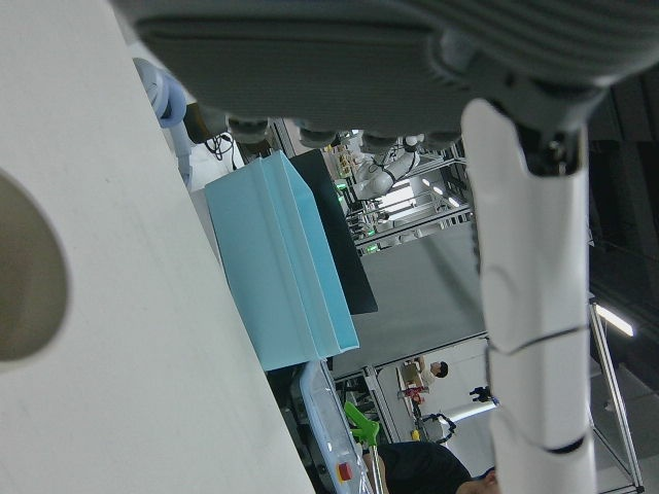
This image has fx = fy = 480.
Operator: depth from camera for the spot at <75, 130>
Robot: 43.0 cm
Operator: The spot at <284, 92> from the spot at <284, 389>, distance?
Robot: 80.1 cm
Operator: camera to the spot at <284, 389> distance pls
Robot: 83.0 cm
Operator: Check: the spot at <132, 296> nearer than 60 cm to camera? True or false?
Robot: true
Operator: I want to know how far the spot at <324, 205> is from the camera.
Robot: 94.6 cm
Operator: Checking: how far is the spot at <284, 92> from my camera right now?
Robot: 8.3 cm
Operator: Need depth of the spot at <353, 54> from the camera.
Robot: 7.4 cm
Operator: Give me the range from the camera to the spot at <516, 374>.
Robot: 8.9 cm
